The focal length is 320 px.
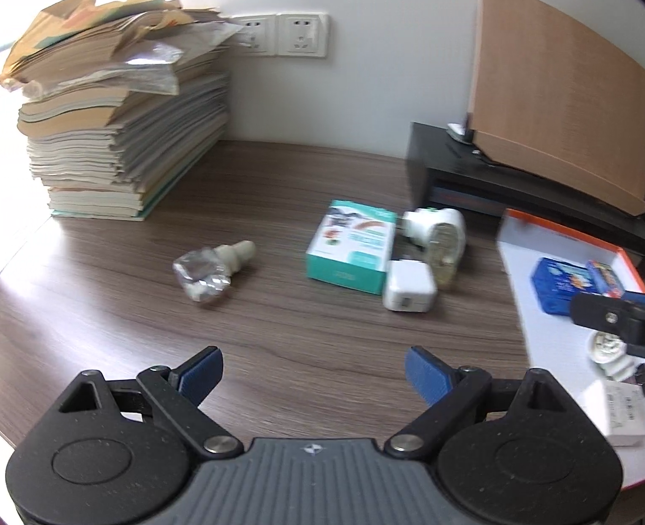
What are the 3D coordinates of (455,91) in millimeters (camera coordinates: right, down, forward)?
(228, -294, 447)

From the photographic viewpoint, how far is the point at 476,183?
33.4 centimetres

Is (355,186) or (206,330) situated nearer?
(206,330)

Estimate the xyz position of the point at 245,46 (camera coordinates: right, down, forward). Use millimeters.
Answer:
(-130, -379, 444)

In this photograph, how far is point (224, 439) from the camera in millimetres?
60

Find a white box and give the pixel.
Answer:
(623, 412)

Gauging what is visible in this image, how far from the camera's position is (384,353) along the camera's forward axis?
24.2 centimetres

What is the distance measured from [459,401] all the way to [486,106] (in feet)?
1.33

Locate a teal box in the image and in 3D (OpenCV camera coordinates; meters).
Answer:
(350,247), at (0.026, -0.013, 0.289)

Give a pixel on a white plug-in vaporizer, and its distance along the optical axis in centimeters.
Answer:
(439, 239), 29.3 centimeters

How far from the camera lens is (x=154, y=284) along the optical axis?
28.0 cm

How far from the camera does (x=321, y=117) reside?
524mm

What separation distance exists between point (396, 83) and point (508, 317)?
1.337ft

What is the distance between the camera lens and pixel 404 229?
1.211 feet

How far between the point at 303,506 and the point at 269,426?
0.17 metres

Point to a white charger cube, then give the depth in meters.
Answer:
(408, 285), 0.262 meters

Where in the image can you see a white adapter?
(608, 353)

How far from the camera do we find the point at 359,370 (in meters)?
0.23

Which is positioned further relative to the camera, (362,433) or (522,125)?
(522,125)

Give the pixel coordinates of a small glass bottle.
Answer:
[207, 271]

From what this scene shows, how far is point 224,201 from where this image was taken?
394mm

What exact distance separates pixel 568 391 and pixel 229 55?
2.219ft

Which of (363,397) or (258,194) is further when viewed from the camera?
(258,194)
